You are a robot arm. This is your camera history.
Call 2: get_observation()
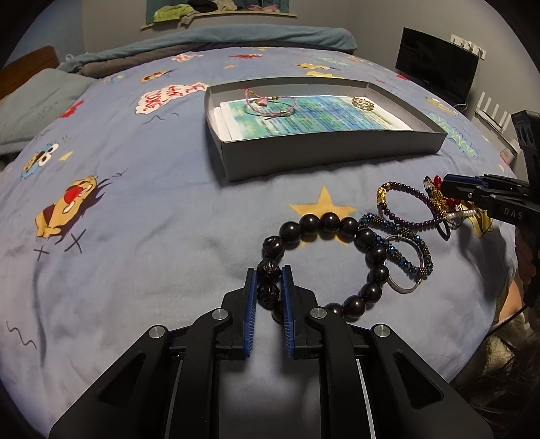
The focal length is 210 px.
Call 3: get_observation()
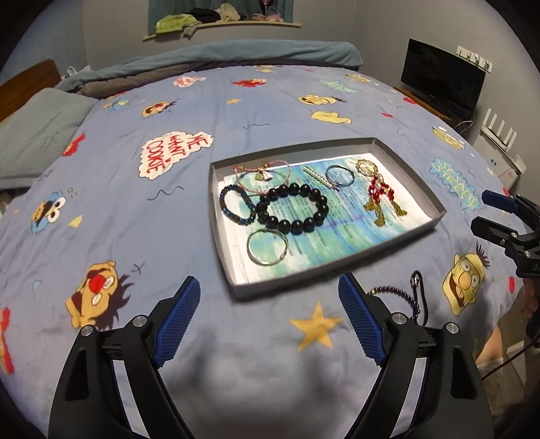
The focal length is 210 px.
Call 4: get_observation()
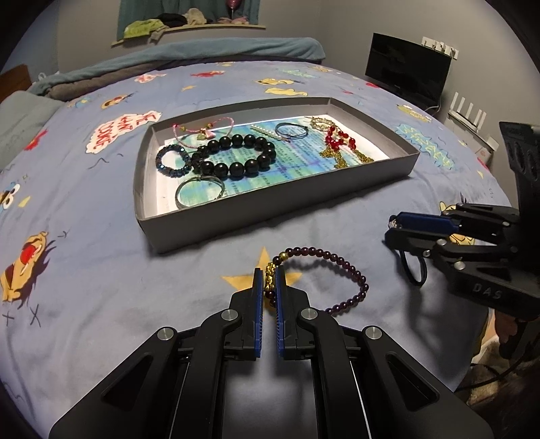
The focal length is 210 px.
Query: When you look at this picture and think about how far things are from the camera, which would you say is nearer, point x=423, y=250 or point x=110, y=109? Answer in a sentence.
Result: The nearer one is point x=423, y=250.
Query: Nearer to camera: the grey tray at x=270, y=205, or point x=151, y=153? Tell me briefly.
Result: Going with the grey tray at x=270, y=205.
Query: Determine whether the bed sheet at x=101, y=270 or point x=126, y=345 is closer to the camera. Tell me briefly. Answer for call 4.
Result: point x=126, y=345
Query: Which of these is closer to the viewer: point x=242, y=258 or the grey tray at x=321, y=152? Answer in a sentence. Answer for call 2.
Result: I'd say point x=242, y=258.
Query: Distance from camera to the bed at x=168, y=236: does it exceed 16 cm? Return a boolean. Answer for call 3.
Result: true
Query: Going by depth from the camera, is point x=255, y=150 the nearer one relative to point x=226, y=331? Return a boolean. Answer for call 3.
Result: false
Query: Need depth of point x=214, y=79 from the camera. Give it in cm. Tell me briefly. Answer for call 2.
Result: 36.8 cm from the camera.
